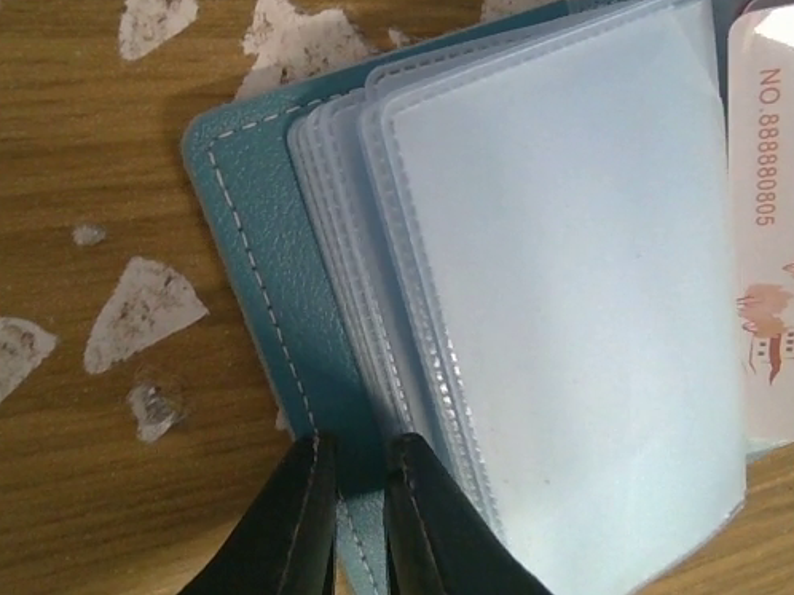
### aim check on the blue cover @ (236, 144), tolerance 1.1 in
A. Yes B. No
B

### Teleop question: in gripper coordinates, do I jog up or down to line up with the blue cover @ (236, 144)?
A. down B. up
B

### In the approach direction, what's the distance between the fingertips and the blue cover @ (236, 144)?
8 mm

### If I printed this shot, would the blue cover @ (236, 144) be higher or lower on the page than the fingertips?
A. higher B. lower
A

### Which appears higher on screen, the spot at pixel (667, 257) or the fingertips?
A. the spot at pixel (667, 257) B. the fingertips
A

